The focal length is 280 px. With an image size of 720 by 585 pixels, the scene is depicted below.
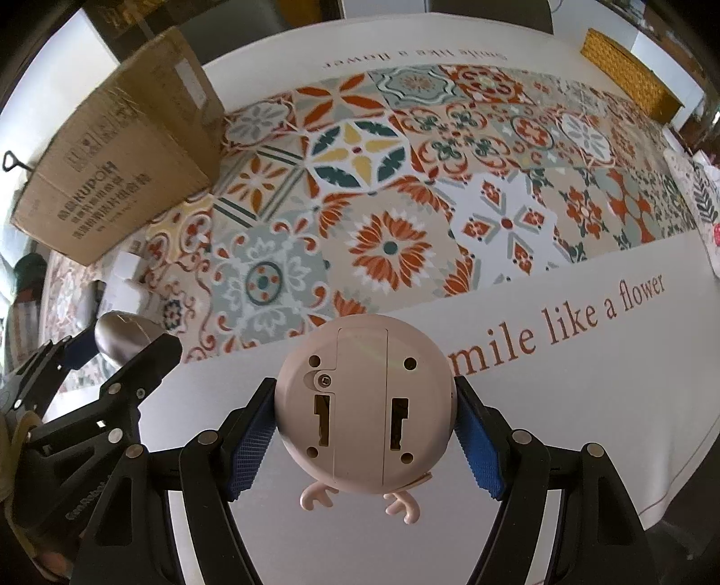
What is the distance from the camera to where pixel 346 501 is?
0.148 metres

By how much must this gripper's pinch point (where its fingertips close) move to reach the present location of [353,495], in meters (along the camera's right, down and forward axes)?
(-0.008, 0.082, 0.020)

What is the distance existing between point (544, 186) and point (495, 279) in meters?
0.108

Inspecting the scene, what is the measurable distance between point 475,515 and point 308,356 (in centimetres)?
15.9

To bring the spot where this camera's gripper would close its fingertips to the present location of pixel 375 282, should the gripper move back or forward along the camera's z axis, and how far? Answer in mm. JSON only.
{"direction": "forward", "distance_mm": 49}

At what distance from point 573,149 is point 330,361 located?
1.034 feet

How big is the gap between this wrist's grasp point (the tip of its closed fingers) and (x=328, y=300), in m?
0.070

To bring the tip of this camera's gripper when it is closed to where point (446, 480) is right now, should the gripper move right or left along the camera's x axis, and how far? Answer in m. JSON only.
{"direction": "right", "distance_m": 0.050}

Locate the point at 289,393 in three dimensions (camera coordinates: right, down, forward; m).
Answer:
(-0.026, 0.029, 0.092)

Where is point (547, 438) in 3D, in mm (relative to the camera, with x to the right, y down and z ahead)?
(124, 87, 143)

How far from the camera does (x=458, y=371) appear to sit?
6.31 inches

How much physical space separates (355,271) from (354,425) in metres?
0.114

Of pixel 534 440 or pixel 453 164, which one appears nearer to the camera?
pixel 534 440

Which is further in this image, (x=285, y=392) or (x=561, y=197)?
(x=561, y=197)

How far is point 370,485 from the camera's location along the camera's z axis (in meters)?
0.083

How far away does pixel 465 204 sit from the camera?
0.185 meters

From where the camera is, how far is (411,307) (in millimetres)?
172

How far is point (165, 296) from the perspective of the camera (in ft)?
0.638

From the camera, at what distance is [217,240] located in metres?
0.200

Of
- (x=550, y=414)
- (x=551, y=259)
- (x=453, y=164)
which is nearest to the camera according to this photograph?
(x=550, y=414)

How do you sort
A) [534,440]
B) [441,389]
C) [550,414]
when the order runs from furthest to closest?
[550,414] > [441,389] > [534,440]

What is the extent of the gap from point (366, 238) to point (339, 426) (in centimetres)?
13.2

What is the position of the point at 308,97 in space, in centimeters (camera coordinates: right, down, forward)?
(-6.1, -23.4, 23.6)

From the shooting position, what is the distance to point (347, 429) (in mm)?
87

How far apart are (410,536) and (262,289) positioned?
199 millimetres

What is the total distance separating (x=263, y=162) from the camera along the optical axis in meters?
0.216

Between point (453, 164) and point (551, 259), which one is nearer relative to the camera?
point (551, 259)
